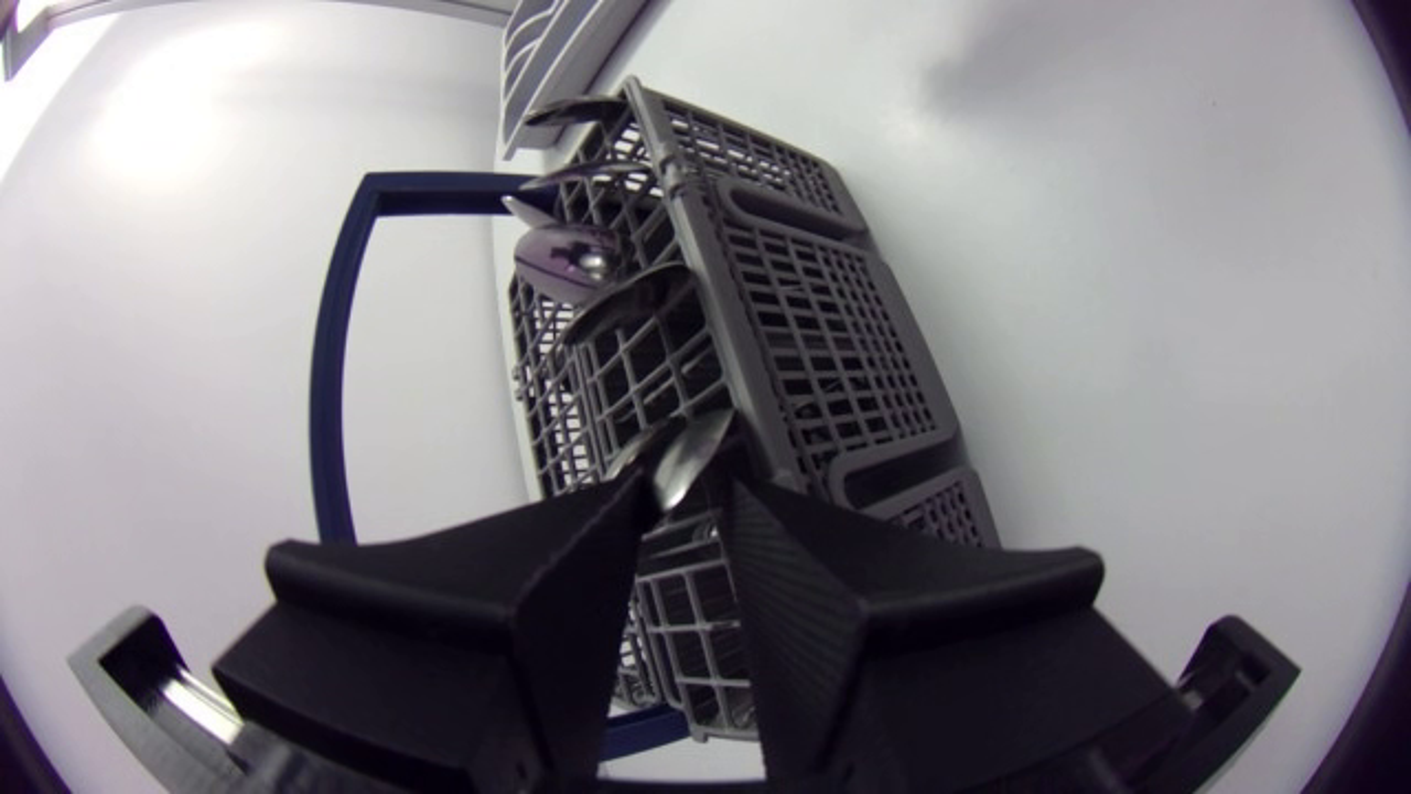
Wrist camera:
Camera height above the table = 0.202 m.
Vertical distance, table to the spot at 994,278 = 0.000 m.
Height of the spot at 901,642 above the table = 0.164 m.
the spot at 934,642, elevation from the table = 0.160 m.
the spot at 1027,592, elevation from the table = 0.152 m.
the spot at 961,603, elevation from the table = 0.160 m.
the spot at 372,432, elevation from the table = 0.187 m.
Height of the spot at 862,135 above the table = 0.000 m.
